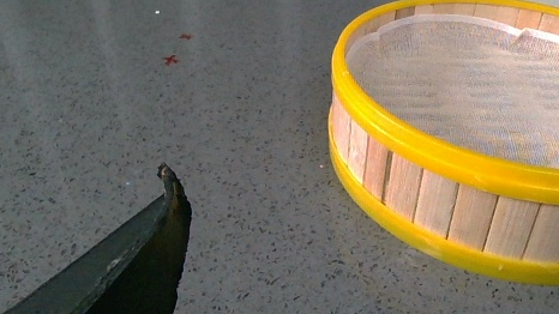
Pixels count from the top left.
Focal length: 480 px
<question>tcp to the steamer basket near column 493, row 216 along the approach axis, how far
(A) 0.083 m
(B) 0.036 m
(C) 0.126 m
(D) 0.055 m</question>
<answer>A</answer>
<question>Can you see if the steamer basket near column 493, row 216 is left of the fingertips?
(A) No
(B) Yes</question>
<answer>A</answer>
